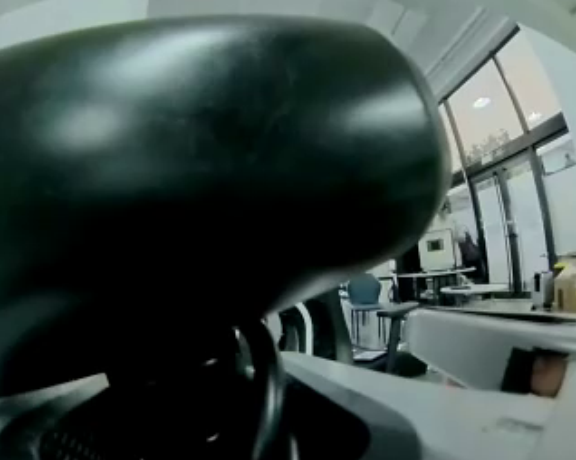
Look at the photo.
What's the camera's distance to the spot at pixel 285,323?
50.2 inches

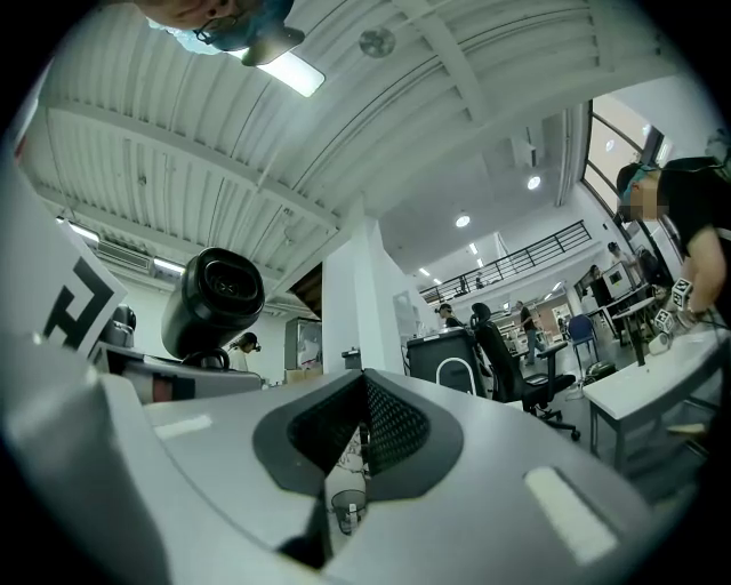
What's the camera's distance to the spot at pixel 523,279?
168.9 inches

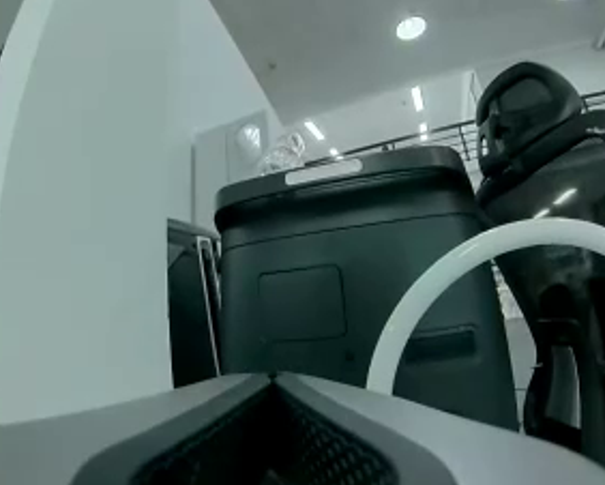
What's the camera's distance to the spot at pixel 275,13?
178.3 inches

